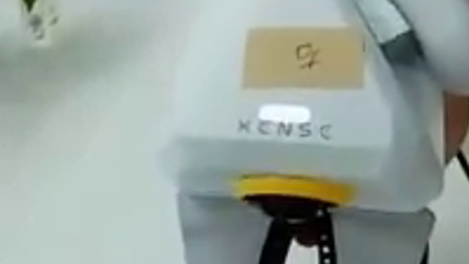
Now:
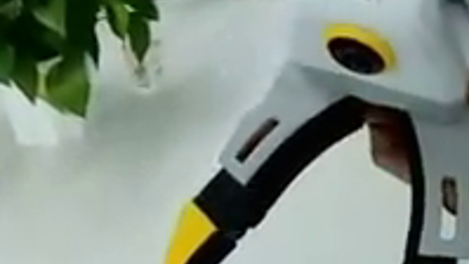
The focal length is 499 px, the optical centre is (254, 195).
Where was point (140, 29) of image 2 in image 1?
out of view
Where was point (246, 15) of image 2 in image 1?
out of view
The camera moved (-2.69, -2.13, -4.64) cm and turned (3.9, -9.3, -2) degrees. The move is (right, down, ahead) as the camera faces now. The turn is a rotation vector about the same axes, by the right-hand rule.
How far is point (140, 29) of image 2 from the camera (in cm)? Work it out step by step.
Same point in image 1: out of view, so can't triangulate
Estimated depth ≈ 62.2 cm
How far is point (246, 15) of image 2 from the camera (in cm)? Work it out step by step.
Same point in image 1: out of view, so can't triangulate
Estimated depth ≈ 135.0 cm
